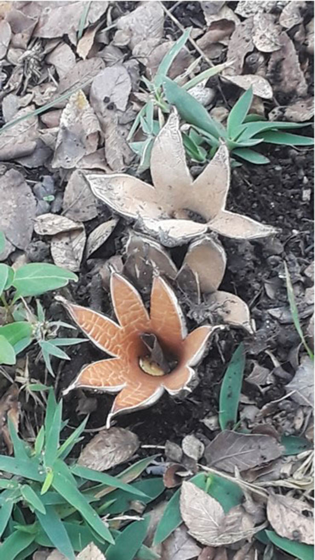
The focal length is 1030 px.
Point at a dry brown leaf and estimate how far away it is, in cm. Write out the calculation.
Pixel: (213, 518)
Endpoints: (179, 501), (250, 536)
Span in the image = √((250 − 179)² + (536 − 501)²) = 79 px
Real span ≈ 3.8 cm
Distance = focal length × real span ÷ span in the image = 1030 × 3.8 ÷ 79 = 49.5 cm
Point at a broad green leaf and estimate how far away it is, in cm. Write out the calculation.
Pixel: (231, 389)
Endpoints: (224, 428), (241, 343)
Span in the image = √((241 − 224)² + (428 − 343)²) = 87 px
Real span ≈ 4.4 cm
Distance = focal length × real span ÷ span in the image = 1030 × 4.4 ÷ 87 = 52.1 cm
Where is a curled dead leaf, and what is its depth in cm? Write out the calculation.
Pixel: (108, 449)
Endpoints: (78, 462), (137, 436)
Span in the image = √((137 − 78)² + (462 − 436)²) = 64 px
Real span ≈ 3.3 cm
Distance = focal length × real span ÷ span in the image = 1030 × 3.3 ÷ 64 = 53.1 cm
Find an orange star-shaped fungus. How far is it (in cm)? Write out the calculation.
Pixel: (136, 344)
Endpoints: (107, 426), (164, 281)
Span in the image = √((164 − 107)² + (426 − 281)²) = 156 px
Real span ≈ 7.8 cm
Distance = focal length × real span ÷ span in the image = 1030 × 7.8 ÷ 156 = 51.5 cm
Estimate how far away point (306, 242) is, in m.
0.536
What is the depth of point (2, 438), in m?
0.537
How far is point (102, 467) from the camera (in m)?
0.517
